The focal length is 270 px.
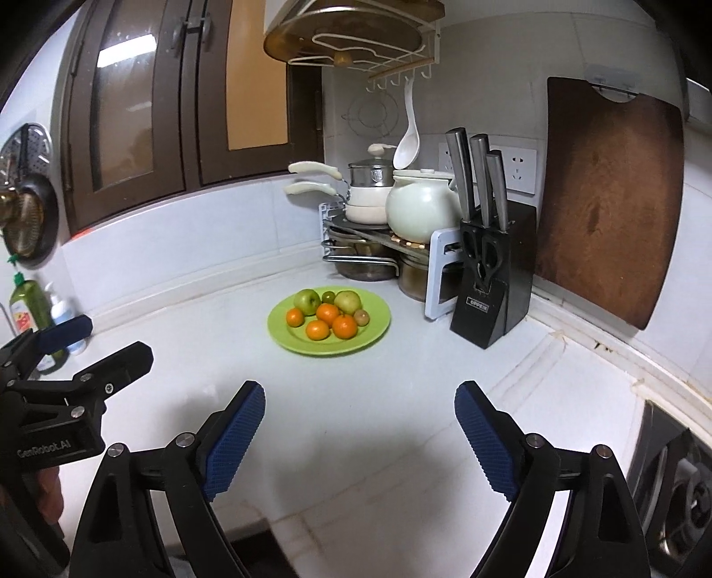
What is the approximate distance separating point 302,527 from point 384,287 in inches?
20.26

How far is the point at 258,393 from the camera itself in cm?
10.5

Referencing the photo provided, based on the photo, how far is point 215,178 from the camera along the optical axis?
58.2 centimetres

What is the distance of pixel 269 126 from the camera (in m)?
0.61

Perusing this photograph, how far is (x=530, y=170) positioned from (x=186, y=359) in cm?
72.4

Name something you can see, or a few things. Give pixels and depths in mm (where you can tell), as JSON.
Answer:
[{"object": "green bottle", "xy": [29, 307]}, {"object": "small brownish fruit", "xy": [362, 317], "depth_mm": 473}]

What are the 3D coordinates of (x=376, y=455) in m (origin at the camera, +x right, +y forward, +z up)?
(0.018, 0.271, -0.166)

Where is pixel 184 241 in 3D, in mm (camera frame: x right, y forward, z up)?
(-424, 554, 155)

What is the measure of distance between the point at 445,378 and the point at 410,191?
0.31 m

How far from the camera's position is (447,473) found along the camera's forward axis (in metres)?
0.24

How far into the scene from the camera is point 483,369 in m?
0.38

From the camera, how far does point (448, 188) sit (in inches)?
16.53

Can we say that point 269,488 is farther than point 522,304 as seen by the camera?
No

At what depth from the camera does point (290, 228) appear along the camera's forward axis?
0.70m

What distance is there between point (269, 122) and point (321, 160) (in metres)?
0.20

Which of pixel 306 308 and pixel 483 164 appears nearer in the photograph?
pixel 483 164

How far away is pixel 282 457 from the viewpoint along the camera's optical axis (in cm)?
26.6

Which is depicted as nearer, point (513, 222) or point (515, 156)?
point (513, 222)
